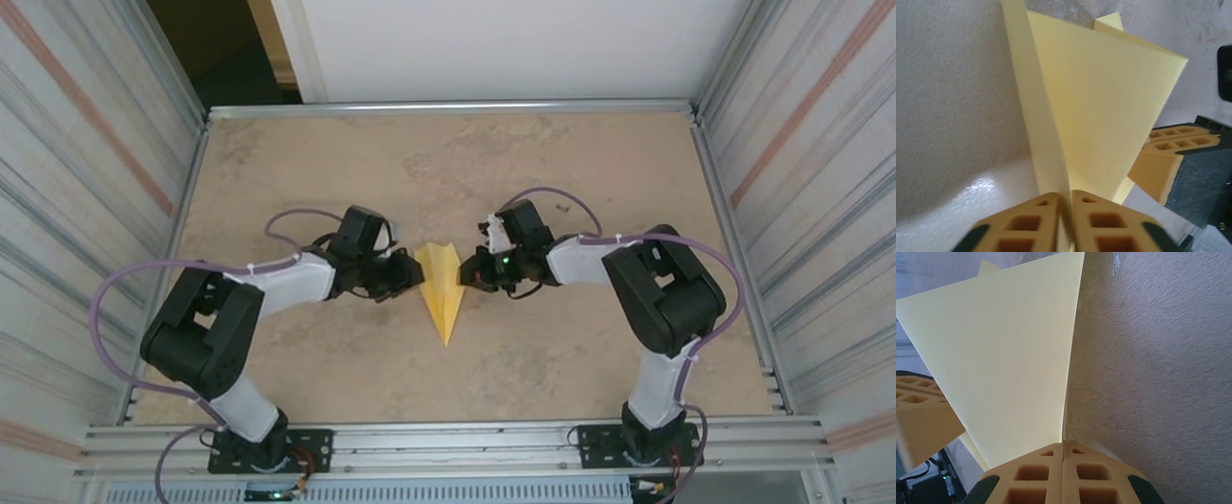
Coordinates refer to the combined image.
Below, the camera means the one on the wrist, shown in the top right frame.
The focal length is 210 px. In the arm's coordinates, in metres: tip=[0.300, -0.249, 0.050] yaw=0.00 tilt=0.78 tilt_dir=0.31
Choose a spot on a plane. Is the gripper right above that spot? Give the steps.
Plane: pixel (1106, 105)
Spot straight below the gripper: (1023, 174)
Gap right in the image ~ 0.025 m
Gap up in the image ~ 0.041 m
Image right, in the arm's axes = (cos(yaw), sin(yaw)) = (cos(0.00), sin(0.00)) = (1.000, 0.000)
Image up, in the arm's axes = (-sin(yaw), cos(yaw)) = (0.000, 1.000)
Move = gap right * image right + gap up * image up = 0.025 * (1.000, 0.000) + 0.041 * (0.000, 1.000) = (0.025, 0.041) m
Target = tip + move = (0.300, -0.249) + (0.025, 0.041) = (0.325, -0.208) m
Distance to move = sqrt(0.025**2 + 0.041**2) = 0.048 m
Lined up (within 0.02 m)? 0.048 >= 0.02, so no
